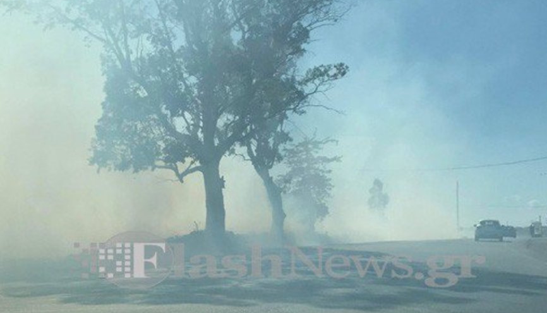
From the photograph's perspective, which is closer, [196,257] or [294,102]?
[196,257]

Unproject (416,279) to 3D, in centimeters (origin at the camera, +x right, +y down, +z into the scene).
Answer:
(356, 307, 1825)

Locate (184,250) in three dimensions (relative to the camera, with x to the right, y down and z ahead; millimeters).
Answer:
(-3859, 4036, 31112)

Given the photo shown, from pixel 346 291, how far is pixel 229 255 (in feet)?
44.0

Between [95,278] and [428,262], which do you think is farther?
[428,262]

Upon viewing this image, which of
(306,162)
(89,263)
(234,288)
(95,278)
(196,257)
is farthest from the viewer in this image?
(306,162)

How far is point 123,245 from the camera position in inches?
972

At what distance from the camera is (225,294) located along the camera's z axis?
15137 mm

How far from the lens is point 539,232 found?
228 feet

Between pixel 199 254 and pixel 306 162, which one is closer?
pixel 199 254

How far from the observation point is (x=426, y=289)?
52.5 feet

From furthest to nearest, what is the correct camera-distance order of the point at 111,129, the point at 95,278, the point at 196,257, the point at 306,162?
the point at 306,162 → the point at 111,129 → the point at 196,257 → the point at 95,278

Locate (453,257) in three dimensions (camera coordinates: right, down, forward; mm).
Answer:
(6740, 3761, 27480)

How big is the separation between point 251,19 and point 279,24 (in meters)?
1.35

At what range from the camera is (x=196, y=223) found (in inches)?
1465

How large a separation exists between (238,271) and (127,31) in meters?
15.1

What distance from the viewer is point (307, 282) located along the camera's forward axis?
57.4 feet

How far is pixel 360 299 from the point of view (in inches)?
563

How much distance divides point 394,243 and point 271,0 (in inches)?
618

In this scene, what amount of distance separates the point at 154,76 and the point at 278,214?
17053mm

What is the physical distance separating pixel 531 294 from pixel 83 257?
51.2 ft

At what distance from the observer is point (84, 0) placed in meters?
30.5

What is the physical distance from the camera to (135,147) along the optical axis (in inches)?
1340
